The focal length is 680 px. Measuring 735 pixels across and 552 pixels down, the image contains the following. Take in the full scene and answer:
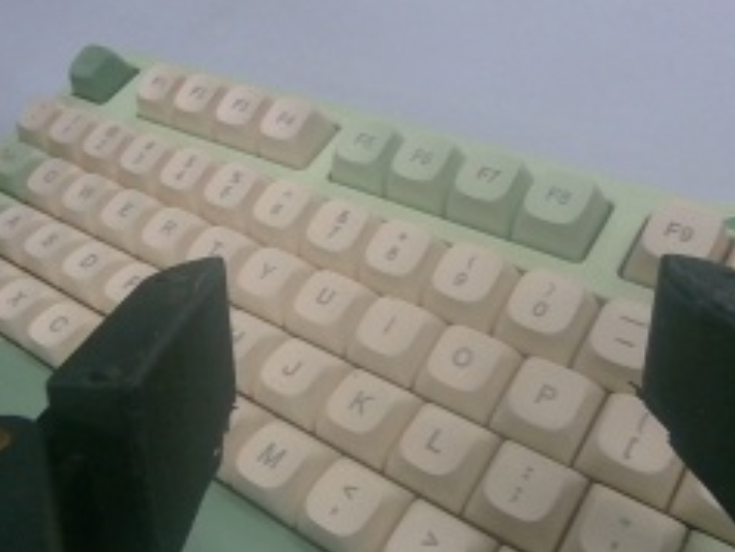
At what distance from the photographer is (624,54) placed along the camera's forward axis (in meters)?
0.25

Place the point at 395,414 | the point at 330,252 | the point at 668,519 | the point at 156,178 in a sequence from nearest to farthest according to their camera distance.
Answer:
the point at 668,519 → the point at 395,414 → the point at 330,252 → the point at 156,178

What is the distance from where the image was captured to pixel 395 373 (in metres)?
0.15

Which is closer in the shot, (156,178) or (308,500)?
(308,500)

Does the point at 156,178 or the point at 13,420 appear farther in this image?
the point at 156,178

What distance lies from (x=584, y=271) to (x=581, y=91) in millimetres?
113

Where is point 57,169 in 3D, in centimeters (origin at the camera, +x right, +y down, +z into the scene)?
(-9.8, -3.4, 21.8)

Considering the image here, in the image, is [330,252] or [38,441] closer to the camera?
[38,441]

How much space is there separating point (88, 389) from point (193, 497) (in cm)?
2.1

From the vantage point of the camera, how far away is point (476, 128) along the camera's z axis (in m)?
0.24

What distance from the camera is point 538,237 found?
6.19 inches

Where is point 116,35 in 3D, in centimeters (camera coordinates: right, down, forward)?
(-12.3, -11.8, 34.2)

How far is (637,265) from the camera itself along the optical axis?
5.73 inches

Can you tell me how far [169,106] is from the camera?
0.734 feet

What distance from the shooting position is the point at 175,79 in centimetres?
22.6

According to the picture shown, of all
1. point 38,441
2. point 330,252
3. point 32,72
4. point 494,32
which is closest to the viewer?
point 38,441

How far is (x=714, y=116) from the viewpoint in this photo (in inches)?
8.62

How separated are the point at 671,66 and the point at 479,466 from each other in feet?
0.59

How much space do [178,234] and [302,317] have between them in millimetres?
50

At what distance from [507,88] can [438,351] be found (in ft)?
0.47

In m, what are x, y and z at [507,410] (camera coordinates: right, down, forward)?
(0.028, 0.027, 0.132)

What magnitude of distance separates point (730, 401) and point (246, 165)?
15.8cm

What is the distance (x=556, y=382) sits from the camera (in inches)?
5.20
